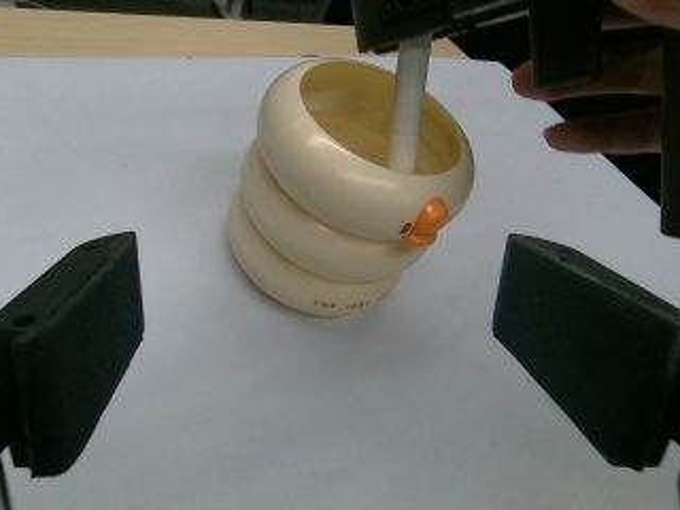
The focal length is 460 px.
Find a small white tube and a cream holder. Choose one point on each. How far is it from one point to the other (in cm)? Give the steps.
Small white tube: at (413, 69), depth ≈ 19.0 cm
Cream holder: at (336, 219), depth ≈ 18.6 cm
Gap across the image ≈ 7.1 cm
Depth gap = 19.0 − 18.6 = 0.4 cm
Straight-line distance = √(gap across the image² + depth gap²) = √(7.1² + 0.4²) = 7.1 cm
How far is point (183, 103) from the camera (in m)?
0.32
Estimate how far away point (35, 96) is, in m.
0.28
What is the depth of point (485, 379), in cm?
25.7
